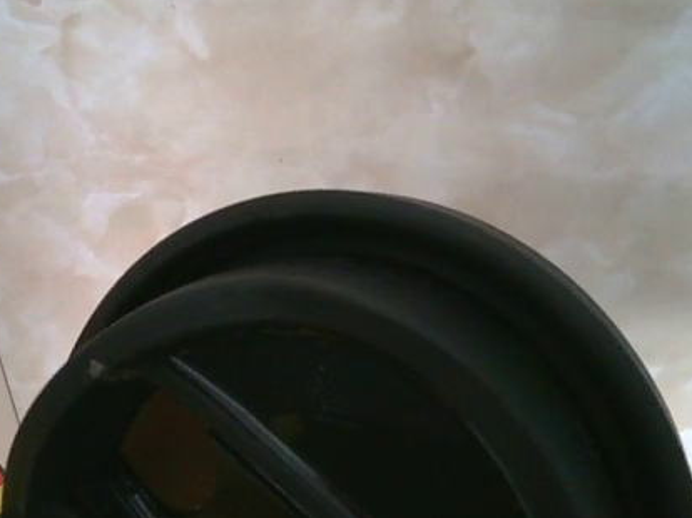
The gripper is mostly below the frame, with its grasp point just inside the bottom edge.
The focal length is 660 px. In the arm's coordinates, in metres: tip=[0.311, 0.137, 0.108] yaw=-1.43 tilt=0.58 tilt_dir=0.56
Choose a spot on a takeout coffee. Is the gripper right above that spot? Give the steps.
Takeout coffee: at (345, 445)
Spot straight below the gripper: (380, 516)
Error right in the picture: about 0.000 m
Error up in the picture: about 0.013 m
Picture right, in the arm's axes = (cos(yaw), sin(yaw)) = (cos(-1.43), sin(-1.43)) = (0.140, -0.990)
Picture up, in the arm's axes = (-sin(yaw), cos(yaw)) = (0.990, 0.140)
Move = error right * picture right + error up * picture up = 0.000 * (0.140, -0.990) + 0.013 * (0.990, 0.140) = (0.013, 0.002) m
New position = tip + move = (0.311, 0.137) + (0.013, 0.002) = (0.324, 0.139) m
Distance to move = sqrt(0.013^2 + 0.002^2) = 0.013 m
Lined up (within 0.02 m)? 0.013 < 0.02, so yes
